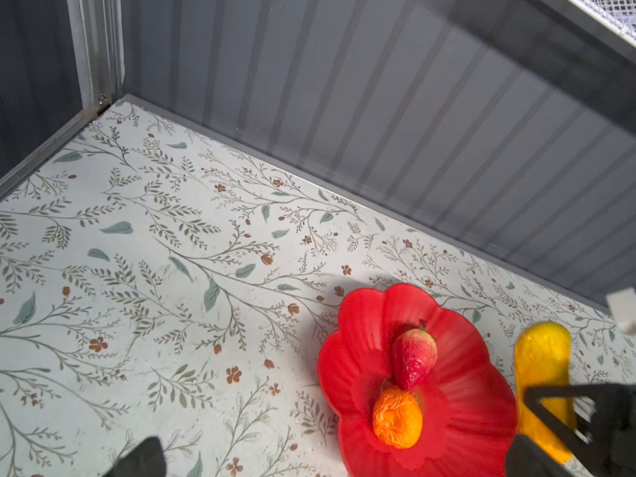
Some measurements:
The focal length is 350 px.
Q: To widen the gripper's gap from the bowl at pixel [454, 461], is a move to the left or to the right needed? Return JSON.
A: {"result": "left"}
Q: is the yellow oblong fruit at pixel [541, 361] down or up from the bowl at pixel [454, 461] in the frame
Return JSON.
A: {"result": "up"}
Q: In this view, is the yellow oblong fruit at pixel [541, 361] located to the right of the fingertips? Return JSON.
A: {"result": true}
